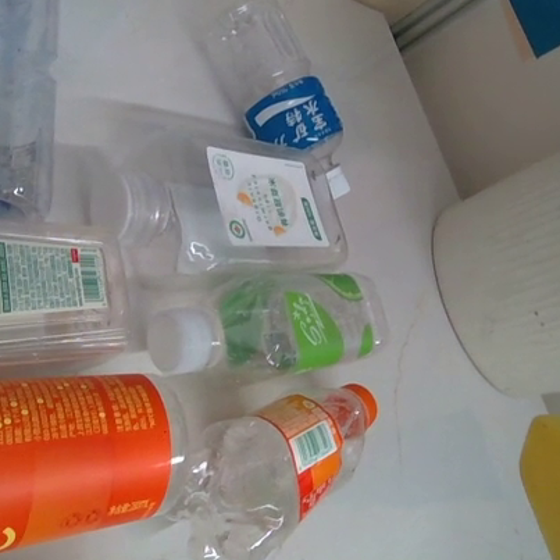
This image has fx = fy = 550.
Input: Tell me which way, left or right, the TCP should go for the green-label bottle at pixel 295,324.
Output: right
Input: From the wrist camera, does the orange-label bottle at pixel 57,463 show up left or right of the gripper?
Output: left
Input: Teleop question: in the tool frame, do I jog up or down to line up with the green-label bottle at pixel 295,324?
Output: down
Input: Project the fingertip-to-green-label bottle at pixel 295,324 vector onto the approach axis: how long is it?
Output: 17.9 centimeters
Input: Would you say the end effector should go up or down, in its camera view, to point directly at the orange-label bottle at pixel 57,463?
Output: down
